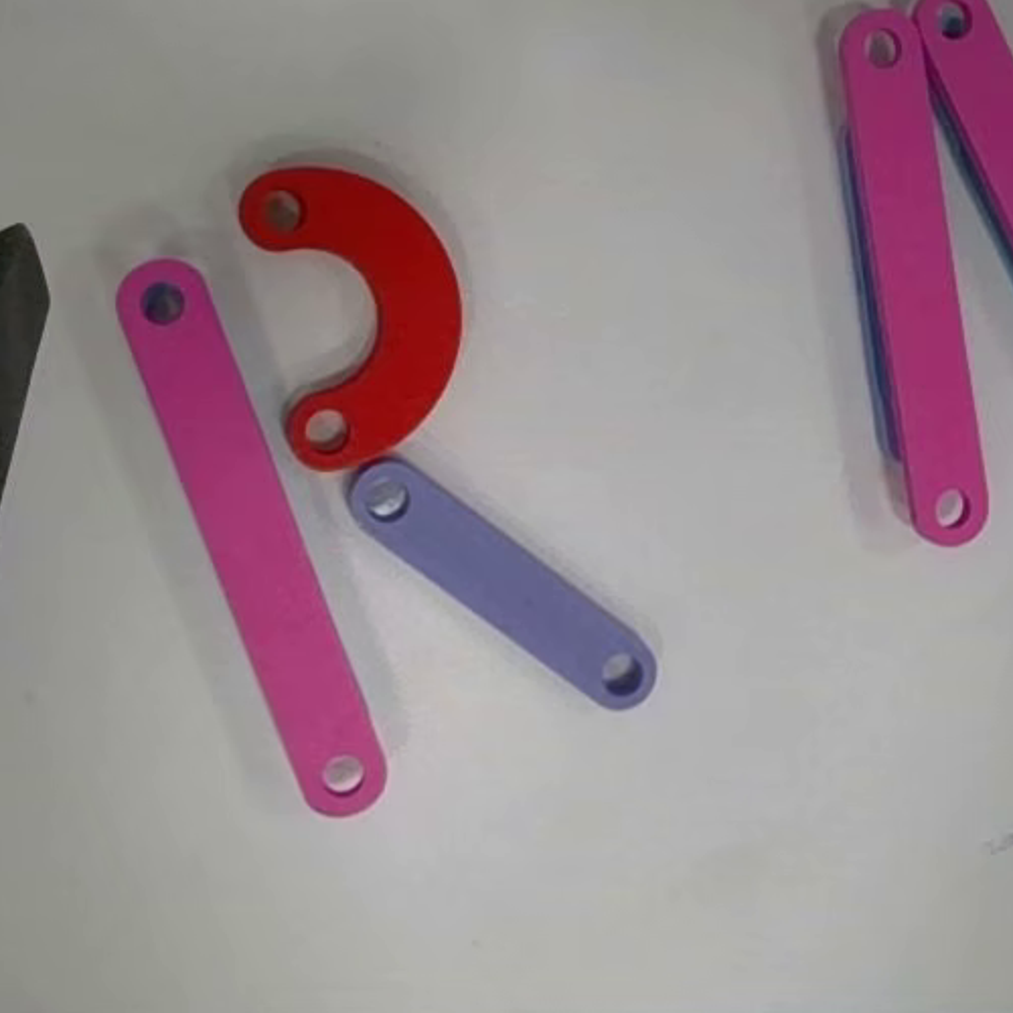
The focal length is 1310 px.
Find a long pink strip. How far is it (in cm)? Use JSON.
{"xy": [882, 45], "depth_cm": 31.1}
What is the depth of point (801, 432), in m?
0.320
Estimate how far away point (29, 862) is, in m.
0.292
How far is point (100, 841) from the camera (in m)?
0.295
